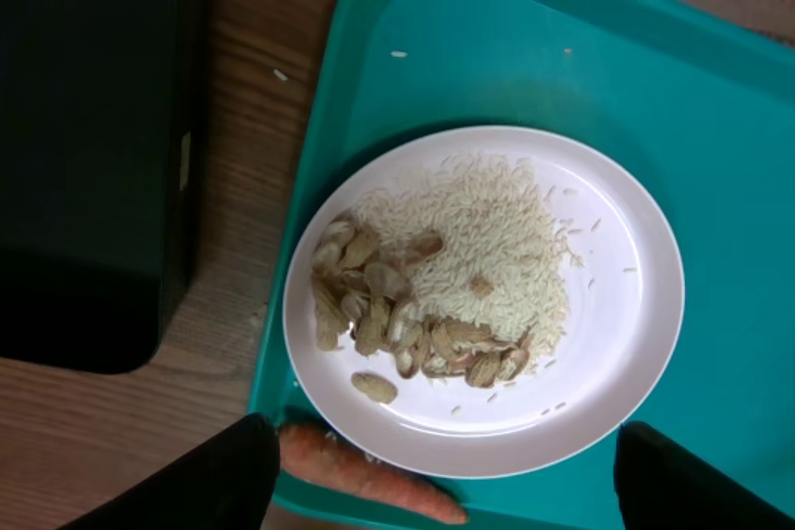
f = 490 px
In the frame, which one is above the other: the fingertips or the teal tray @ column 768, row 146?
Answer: the teal tray @ column 768, row 146
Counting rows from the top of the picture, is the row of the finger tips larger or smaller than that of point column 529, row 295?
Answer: larger
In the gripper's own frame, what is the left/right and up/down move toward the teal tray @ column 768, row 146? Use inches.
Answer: 5.8 inches right and 1.0 inches up
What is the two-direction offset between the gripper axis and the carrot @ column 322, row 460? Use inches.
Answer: 2.6 inches left and 5.2 inches down
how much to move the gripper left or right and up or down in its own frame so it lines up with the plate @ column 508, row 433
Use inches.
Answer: 1.3 inches right and 5.1 inches down
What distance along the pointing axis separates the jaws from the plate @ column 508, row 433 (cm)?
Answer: ~13.3 centimetres
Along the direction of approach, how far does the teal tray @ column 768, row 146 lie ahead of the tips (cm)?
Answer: ~15.2 centimetres
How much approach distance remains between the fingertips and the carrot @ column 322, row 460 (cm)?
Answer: ~11.5 centimetres
